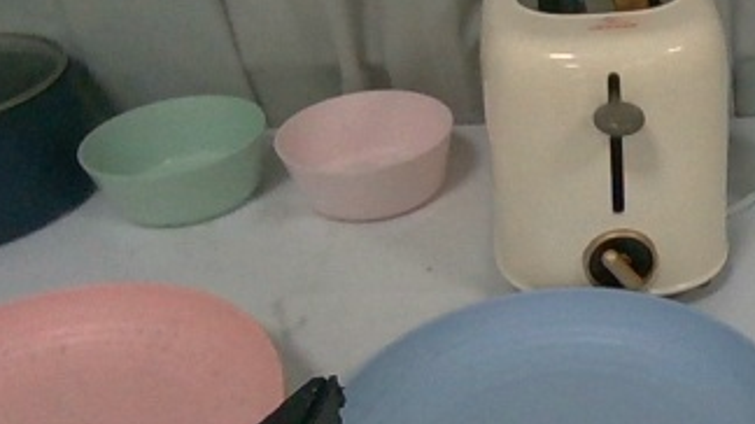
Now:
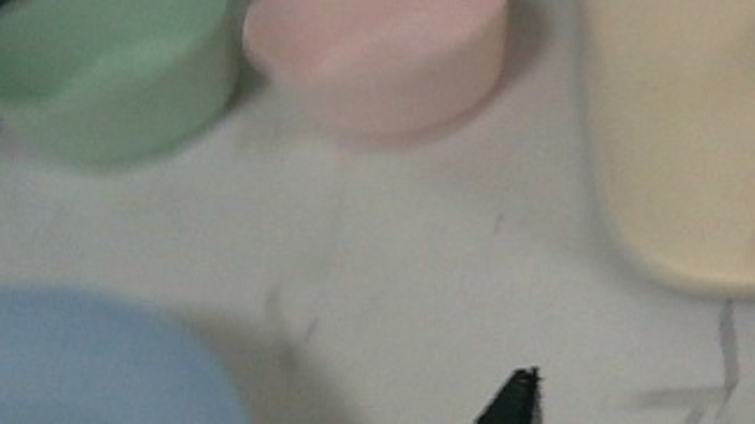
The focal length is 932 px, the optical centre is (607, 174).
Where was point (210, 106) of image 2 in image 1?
[242, 193]
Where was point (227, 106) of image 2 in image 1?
[252, 195]
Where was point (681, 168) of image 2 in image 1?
[533, 221]
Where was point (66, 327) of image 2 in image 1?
[153, 303]
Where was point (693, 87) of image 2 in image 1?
[539, 172]
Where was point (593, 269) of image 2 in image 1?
[485, 296]
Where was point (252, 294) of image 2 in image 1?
[266, 303]
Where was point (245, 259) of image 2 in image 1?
[262, 284]
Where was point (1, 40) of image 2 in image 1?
[106, 140]
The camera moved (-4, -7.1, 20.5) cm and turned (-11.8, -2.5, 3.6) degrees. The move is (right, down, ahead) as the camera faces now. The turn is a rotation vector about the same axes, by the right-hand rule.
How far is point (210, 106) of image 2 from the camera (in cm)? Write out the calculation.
Same point in image 1: (242, 193)
Lens distortion: small
Corrected for the turn = (242, 193) rotated by (11.8, 2.5, -3.6) degrees = (279, 22)
Shift in y = 22 - 106 = -84 px
Pixels from centre = 22 - 174 = -152 px
Depth = (focal length * move down - pixels from centre * move ahead) / shift = (932 * (-7.1) - (-152) * 20.5) / (-84) = (-6617.2 - (-3116)) / (-84) = -3501.2 / (-84) = 41.7 cm
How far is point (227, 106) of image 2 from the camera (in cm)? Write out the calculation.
Same point in image 1: (252, 195)
Lens distortion: small
Corrected for the turn = (252, 195) rotated by (11.8, 2.5, -3.6) degrees = (289, 24)
Shift in y = 24 - 106 = -82 px
Pixels from centre = 24 - 174 = -150 px
Depth = (focal length * move down - pixels from centre * move ahead) / shift = (932 * (-7.1) - (-150) * 20.5) / (-82) = (-6617.2 - (-3075)) / (-82) = -3542.2 / (-82) = 43.2 cm
